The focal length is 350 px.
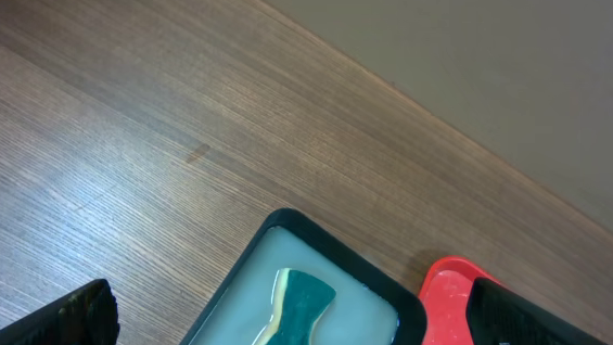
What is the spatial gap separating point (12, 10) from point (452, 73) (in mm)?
534

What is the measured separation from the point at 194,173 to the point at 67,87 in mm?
164

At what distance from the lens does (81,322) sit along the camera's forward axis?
0.257 ft

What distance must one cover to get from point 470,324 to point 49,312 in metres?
0.102

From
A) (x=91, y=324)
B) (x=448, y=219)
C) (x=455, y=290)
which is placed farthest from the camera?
(x=448, y=219)

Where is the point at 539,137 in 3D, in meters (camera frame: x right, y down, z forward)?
(0.316, -0.048, 0.486)

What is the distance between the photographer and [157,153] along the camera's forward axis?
1.206ft

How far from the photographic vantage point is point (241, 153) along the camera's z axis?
0.401 metres

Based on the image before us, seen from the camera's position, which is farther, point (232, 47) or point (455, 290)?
point (232, 47)

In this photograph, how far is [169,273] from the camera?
323 millimetres

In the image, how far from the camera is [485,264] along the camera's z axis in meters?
0.453

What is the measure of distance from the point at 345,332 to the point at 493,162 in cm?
35.0

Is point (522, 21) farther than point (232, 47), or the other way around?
point (232, 47)

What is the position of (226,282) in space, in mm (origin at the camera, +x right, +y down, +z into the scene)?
(-76, 104, 328)

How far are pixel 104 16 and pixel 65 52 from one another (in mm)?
70

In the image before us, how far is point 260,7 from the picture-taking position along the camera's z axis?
1.675ft

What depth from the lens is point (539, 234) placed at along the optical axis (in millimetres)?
507

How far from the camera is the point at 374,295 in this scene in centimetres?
37.8

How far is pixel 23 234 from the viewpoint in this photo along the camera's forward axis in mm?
296

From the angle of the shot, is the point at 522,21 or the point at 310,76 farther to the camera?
the point at 310,76

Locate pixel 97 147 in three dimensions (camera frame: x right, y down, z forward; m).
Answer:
(-0.214, -0.026, 0.349)

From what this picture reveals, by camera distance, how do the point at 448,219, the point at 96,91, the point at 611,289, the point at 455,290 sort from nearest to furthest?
the point at 96,91, the point at 455,290, the point at 448,219, the point at 611,289

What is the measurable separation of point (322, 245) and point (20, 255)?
0.901 feet
